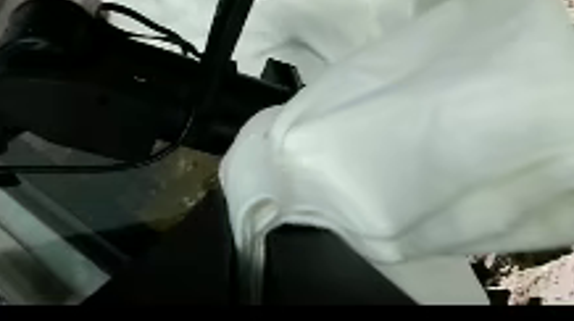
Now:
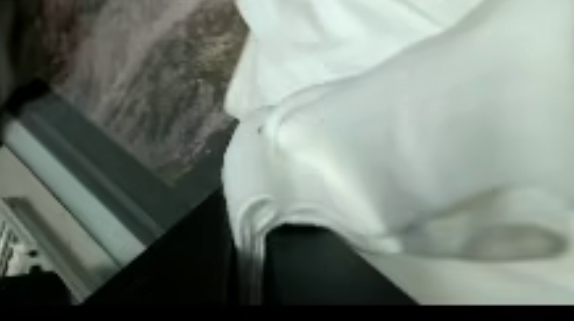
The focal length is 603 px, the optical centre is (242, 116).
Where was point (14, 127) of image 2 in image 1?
out of view
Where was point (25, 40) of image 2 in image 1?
out of view
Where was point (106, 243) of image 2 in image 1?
[9, 231]
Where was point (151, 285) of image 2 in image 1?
on the gripper
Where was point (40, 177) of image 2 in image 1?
out of view
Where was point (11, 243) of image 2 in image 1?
out of view
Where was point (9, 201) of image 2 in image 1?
out of view
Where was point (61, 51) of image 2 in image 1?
out of view
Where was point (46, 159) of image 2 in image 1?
out of view
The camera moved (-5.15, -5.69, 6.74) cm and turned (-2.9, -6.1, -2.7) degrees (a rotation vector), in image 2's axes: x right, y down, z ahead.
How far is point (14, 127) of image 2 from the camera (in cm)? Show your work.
In image 1: out of view, so can't triangulate
Depth ≈ 85.7 cm
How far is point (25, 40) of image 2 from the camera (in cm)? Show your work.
In image 1: out of view, so can't triangulate
Depth ≈ 83.3 cm
